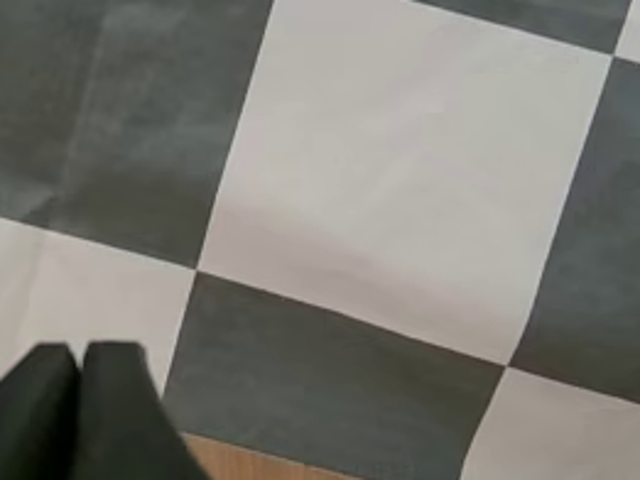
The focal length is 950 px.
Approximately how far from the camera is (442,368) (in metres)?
0.484

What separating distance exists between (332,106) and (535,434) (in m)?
0.191

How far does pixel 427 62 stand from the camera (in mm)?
448

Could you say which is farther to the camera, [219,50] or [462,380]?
[462,380]

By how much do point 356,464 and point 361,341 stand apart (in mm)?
64

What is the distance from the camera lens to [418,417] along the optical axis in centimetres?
49.1

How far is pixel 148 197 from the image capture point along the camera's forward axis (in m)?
0.459

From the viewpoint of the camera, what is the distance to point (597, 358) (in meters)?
0.484

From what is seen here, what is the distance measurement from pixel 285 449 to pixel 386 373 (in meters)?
0.063

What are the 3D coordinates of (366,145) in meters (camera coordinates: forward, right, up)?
(0.456, 0.021, 0.045)

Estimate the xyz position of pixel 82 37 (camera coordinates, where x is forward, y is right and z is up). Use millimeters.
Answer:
(439, -114, 97)

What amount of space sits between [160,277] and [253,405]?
79 mm

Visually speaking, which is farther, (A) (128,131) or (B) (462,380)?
(B) (462,380)

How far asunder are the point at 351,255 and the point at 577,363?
0.120 meters

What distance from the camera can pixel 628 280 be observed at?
1.551 ft

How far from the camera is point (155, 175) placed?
17.98 inches

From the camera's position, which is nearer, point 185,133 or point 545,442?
point 185,133

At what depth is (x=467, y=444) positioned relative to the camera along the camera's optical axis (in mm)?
497

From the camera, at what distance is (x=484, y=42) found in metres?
0.446

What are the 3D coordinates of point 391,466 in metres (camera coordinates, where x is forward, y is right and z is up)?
(0.497, 0.033, -0.111)

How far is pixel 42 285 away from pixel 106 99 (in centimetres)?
9.8
